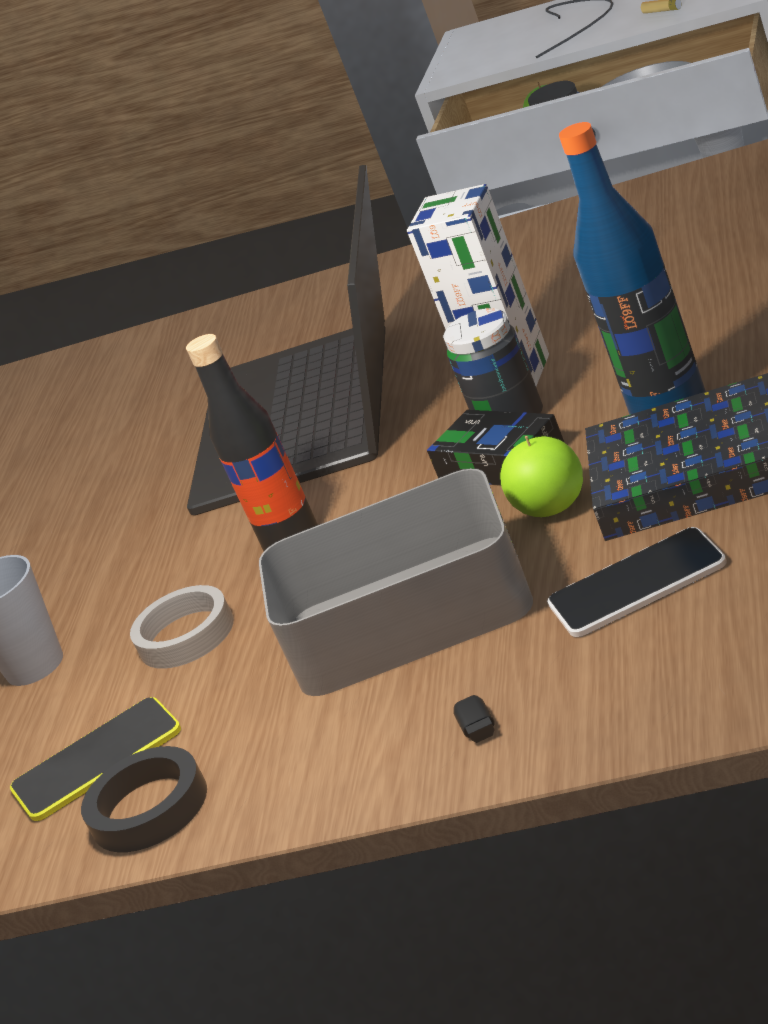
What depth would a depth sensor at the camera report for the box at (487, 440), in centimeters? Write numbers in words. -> two hundred two centimetres
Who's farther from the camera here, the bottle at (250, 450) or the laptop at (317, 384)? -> the laptop
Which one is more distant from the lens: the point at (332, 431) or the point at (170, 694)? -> the point at (332, 431)
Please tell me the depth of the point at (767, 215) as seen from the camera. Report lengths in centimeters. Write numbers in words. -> two hundred thirty centimetres
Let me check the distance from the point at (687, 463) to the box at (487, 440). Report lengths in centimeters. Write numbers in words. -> twenty-four centimetres
